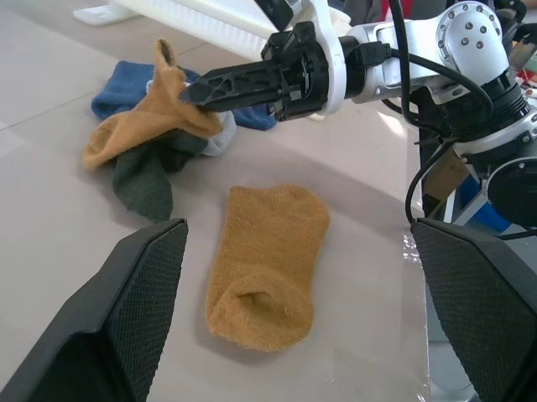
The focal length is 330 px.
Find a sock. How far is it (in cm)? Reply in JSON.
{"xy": [258, 303], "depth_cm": 21.4}
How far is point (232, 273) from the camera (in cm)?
22.6
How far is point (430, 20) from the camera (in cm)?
24.4
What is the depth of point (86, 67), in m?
0.402
